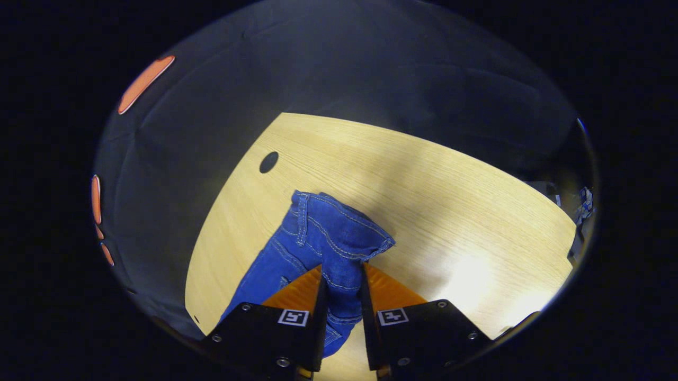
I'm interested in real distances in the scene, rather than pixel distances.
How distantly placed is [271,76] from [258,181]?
1.031ft

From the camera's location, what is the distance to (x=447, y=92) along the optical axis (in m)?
0.377

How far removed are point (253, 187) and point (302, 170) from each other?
0.130 meters

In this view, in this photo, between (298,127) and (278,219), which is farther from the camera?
(298,127)

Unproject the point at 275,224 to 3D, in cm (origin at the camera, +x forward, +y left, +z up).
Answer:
(24.3, 10.0, -5.1)

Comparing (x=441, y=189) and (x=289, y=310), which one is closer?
(x=289, y=310)

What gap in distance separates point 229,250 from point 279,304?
11.34 inches

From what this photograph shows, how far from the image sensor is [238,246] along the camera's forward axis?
0.266 m

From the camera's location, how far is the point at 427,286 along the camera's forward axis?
12.7 cm

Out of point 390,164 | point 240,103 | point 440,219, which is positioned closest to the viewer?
point 440,219

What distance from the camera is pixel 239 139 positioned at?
368mm

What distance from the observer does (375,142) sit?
0.752ft

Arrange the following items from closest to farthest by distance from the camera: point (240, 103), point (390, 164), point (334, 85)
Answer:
point (390, 164)
point (240, 103)
point (334, 85)

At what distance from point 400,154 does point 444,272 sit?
0.165 m

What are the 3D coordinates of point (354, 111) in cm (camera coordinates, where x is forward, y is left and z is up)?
(47.9, -4.4, 30.1)

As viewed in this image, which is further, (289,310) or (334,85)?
(334,85)

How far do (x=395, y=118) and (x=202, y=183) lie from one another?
0.642m

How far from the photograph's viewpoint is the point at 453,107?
0.420 m

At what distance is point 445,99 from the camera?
1.335 ft

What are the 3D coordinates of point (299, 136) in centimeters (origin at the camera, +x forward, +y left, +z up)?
(31.9, 8.5, 13.5)

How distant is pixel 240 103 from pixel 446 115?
66.0cm

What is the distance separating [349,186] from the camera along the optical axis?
215mm

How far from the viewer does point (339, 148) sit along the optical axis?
253mm
